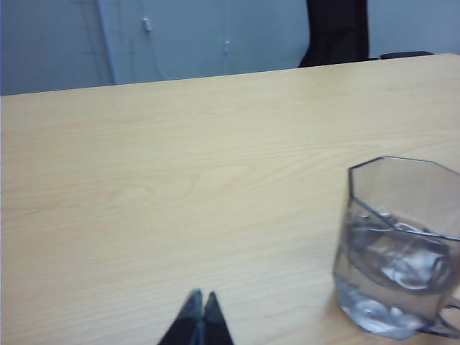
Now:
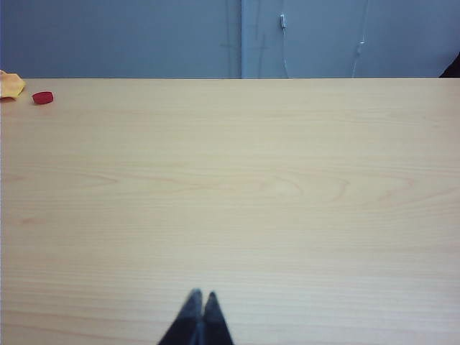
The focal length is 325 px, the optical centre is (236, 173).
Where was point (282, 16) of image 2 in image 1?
[145, 20]
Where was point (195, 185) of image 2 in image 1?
[35, 209]
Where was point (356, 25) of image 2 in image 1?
[219, 25]
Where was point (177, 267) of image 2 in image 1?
[8, 304]
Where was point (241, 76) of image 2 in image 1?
[114, 83]
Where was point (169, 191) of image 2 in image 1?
[2, 222]
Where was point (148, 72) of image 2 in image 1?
[2, 90]
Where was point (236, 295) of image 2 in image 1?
[76, 316]
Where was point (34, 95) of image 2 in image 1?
out of view
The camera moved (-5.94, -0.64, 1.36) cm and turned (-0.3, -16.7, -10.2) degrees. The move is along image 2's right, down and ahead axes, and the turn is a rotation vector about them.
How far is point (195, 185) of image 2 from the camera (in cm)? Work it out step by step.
Same point in image 1: (35, 209)
Lens distortion: small
Corrected for the turn = (35, 209) rotated by (0.3, 16.7, 10.2) degrees = (146, 179)
Parallax in x = 146 − 195 = -49 px
Pixels from centre = 146 − 236 = -90 px
Depth = (focal length × move right − pixels from centre × move ahead) ÷ parallax = (325 × (-5.94) − (-90) × 1.36) ÷ (-49) = (-1930.5 − (-122.4)) ÷ (-49) = -1808.1 ÷ (-49) = 36.9 cm
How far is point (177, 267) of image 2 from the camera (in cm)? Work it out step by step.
Same point in image 1: (8, 304)
Lens distortion: small
Corrected for the turn = (8, 304) rotated by (0.3, 16.7, 10.2) degrees = (113, 255)
Parallax in x = 113 − 177 = -64 px
Pixels from centre = 113 − 236 = -123 px
Depth = (focal length × move right − pixels from centre × move ahead) ÷ parallax = (325 × (-5.94) − (-123) × 1.36) ÷ (-64) = (-1930.5 − (-167.28)) ÷ (-64) = -1763.22 ÷ (-64) = 27.6 cm
